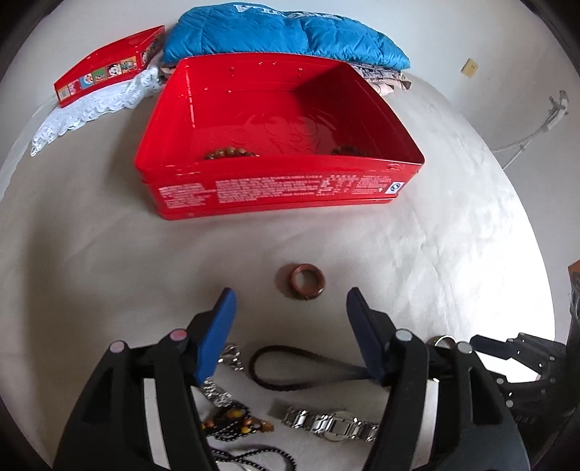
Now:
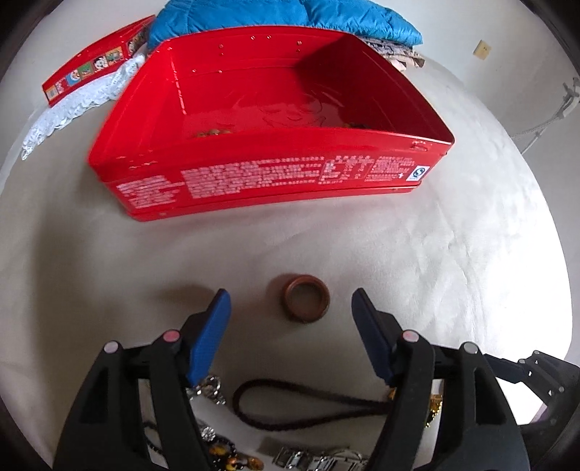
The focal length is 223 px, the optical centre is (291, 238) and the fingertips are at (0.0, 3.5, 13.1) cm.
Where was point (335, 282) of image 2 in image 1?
[328, 270]
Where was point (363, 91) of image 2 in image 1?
[353, 115]
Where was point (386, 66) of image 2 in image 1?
[373, 94]
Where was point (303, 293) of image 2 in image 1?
[304, 278]
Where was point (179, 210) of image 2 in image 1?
[205, 211]
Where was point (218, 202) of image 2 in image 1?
[238, 207]
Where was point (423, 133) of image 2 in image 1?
[399, 155]
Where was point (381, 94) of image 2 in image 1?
[368, 119]
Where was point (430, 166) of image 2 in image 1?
[404, 182]
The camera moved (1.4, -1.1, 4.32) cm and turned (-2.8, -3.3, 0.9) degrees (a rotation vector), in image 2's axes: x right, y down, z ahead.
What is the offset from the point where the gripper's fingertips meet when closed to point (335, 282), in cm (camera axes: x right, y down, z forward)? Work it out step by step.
Match in image 1: (328, 270)
Lens distortion: small
Without the rotation = (328, 270) rotated by (2.8, 3.3, -0.9) degrees = (342, 259)
Shift in y = 259 - 282 = -23 px
Pixels from centre = 259 - 238 = 21 px
Depth = (focal length × move down - pixels from centre × move ahead) / shift = (223 × (-1.1) - 21 × 4.32) / (-23) = (-245.3 - 90.72) / (-23) = -336.02 / (-23) = 14.6 cm
Right of the camera = (x - centre x) × depth / focal length = (335 - 291) × 14.6 / 223 = 2.9 cm
Down from the camera = (y - centre y) × depth / focal length = (282 - 238) × 14.6 / 223 = 2.9 cm
Offset = (right, down, depth) - fingertips = (2.9, 2.9, 14.6) - (0.0, 3.5, 13.1) = (2.9, -0.6, 1.5) cm
Between the fingers? no
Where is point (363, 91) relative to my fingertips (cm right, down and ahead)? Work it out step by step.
Match in image 1: (353, 115)
Lens distortion: too large to triangulate
Estimated depth ≈ 22.1 cm
Right of the camera ≈ 8.9 cm
Down from the camera ≈ -18.1 cm
Offset = (right, down, depth) - fingertips = (8.9, -18.1, 22.1) - (0.0, 3.5, 13.1) = (8.9, -21.6, 9.0) cm
Between the fingers? no
